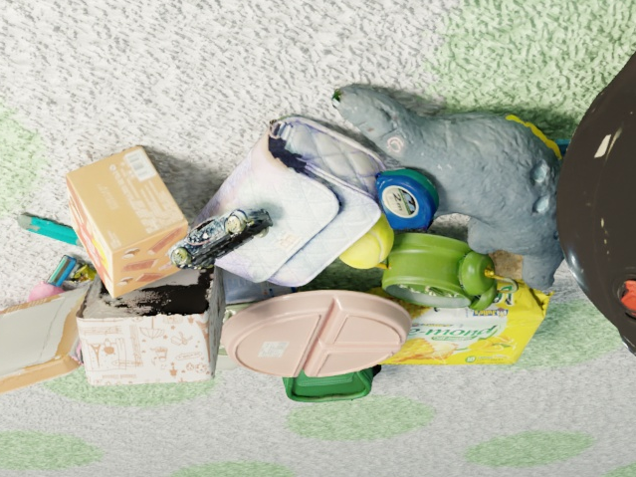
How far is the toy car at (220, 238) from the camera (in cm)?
83.5
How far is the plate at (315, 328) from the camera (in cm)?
108.4
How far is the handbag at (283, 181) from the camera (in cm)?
88.6
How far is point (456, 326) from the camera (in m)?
1.137
